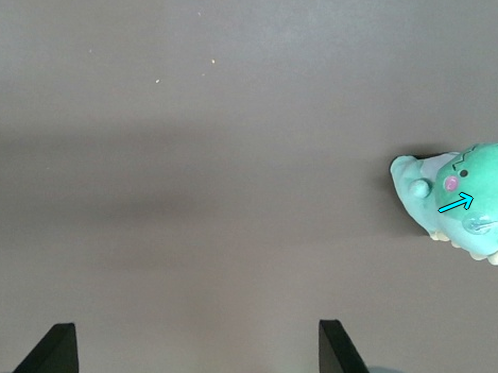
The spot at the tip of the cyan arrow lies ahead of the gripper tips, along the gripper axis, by 274 mm.
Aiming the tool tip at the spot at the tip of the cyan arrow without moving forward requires 277 mm right and 7 mm up.
